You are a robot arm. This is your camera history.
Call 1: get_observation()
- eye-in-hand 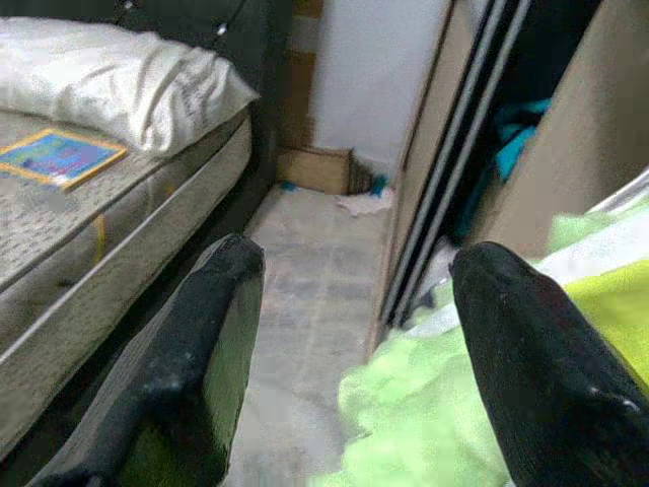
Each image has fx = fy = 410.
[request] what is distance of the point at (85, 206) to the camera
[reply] approximately 27.9 in
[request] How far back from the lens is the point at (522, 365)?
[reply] approximately 2.7 in
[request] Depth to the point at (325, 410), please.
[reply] approximately 37.3 in
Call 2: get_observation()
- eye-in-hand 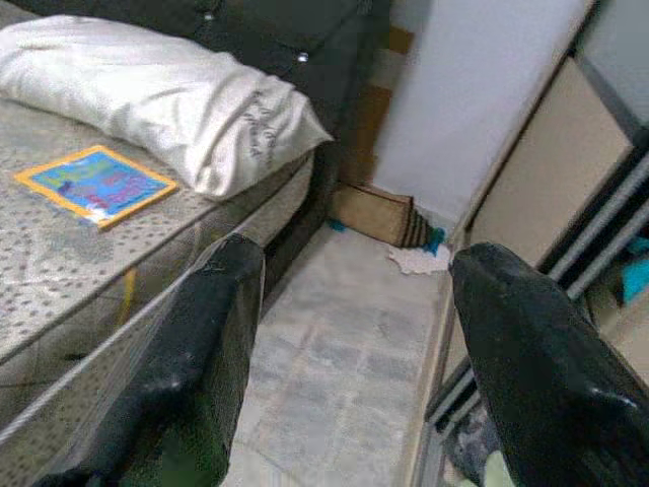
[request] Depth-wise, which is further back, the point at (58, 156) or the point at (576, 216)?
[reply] the point at (58, 156)
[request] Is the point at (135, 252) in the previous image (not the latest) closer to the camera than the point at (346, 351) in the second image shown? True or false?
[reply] true
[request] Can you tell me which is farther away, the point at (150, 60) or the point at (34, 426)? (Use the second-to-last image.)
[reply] the point at (150, 60)
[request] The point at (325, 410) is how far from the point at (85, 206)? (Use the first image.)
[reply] approximately 25.9 in
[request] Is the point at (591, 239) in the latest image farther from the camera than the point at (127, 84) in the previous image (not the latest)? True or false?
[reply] false
